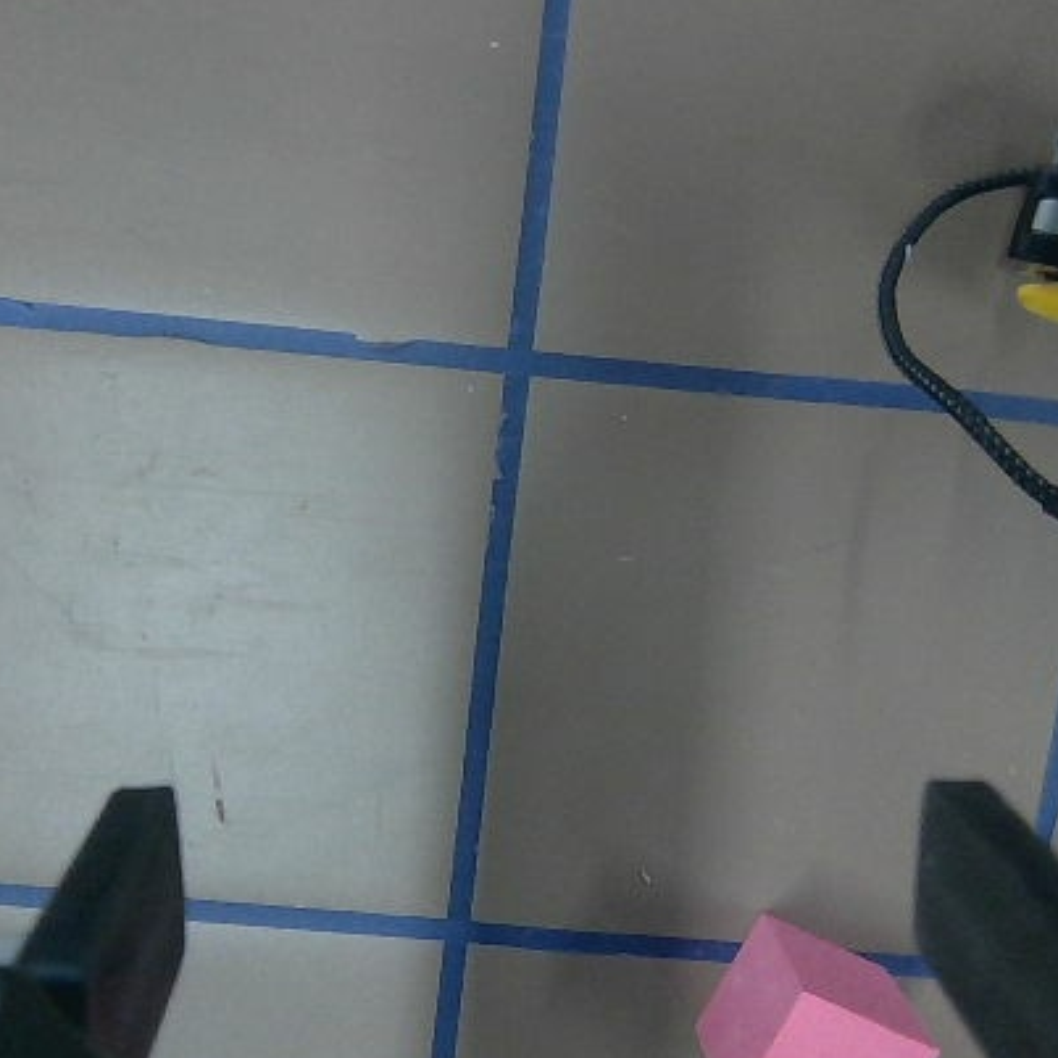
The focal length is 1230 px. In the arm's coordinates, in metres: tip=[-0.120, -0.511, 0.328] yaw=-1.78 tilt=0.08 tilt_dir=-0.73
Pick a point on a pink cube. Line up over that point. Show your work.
Pink cube: at (819, 1051)
Spot straight below the gripper: (476, 497)
Error right in the image ~ 0.126 m
Error up in the image ~ -0.206 m
Image right, in the arm's axes = (cos(yaw), sin(yaw)) = (cos(-1.78), sin(-1.78)) = (-0.208, -0.978)
Image up, in the arm's axes = (-sin(yaw), cos(yaw)) = (0.978, -0.208)
Move = error right * image right + error up * image up = 0.126 * (-0.208, -0.978) + (-0.206) * (0.978, -0.208) = (-0.228, -0.080) m
Goal = tip + move = (-0.120, -0.511) + (-0.228, -0.080) = (-0.348, -0.591) m
Distance to move = sqrt((-0.228)**2 + (-0.080)**2) = 0.242 m
Lined up to begin with (within 0.02 m)? 0.242 >= 0.02, so no
